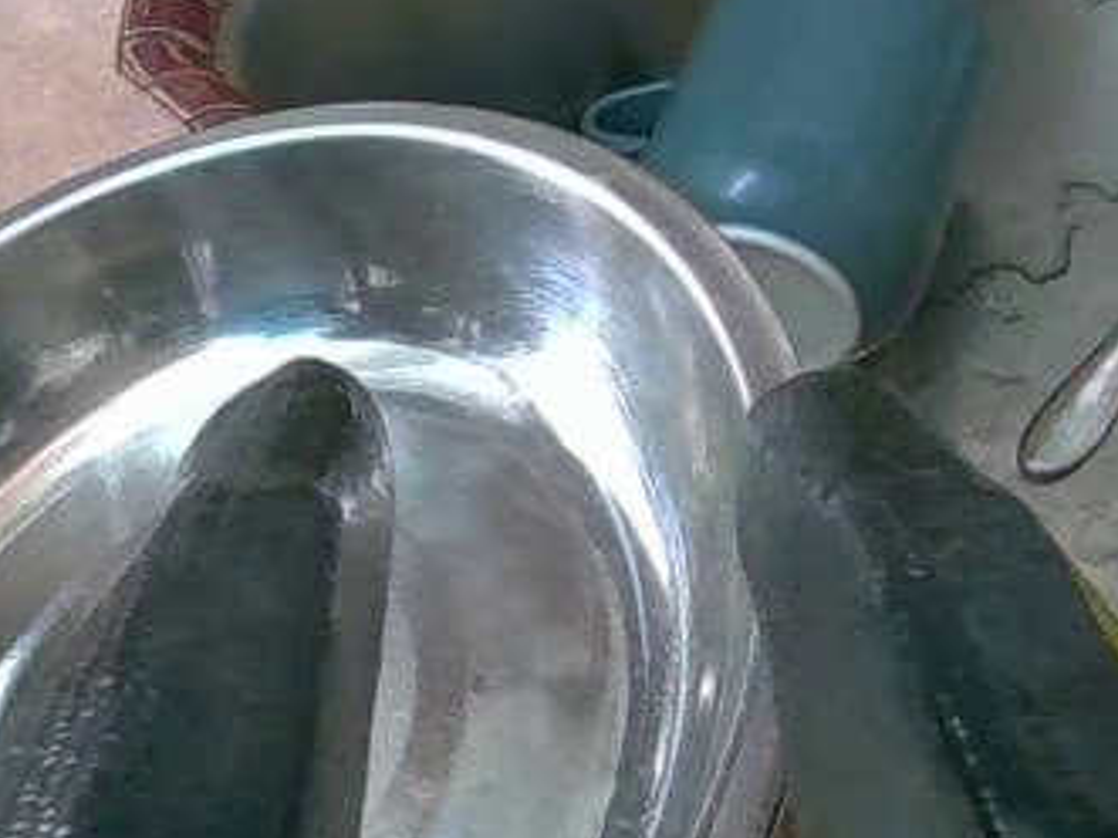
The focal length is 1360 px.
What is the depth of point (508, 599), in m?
0.162
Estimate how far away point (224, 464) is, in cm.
8.5
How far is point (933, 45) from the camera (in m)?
0.347
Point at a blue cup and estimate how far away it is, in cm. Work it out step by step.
Location: (808, 130)
Opposite edges: (681, 77), (951, 203)
Apparent size = √((951 − 681)² + (203 − 77)²) = 298 px
Actual size ≈ 7.7 cm
Distance from the camera = focal length × actual size ÷ apparent size = 1360 × 7.7 ÷ 298 = 35.1 cm
